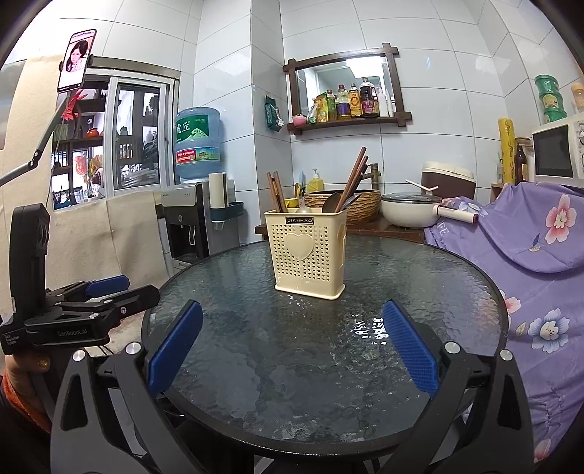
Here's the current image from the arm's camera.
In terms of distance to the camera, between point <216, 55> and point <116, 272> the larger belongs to point <216, 55>.
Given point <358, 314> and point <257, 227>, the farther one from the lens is point <257, 227>.
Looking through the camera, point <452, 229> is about 70.7 centimetres away.
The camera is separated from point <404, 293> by 38.0 centimetres.
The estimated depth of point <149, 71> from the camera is 87.2 centimetres.
